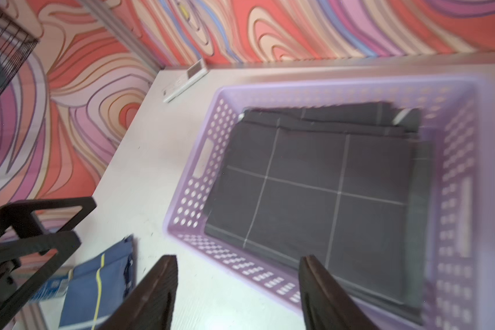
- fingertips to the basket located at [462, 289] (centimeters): 19
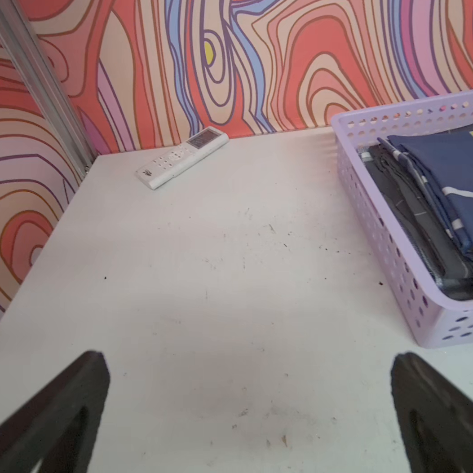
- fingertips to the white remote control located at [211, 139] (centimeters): 44
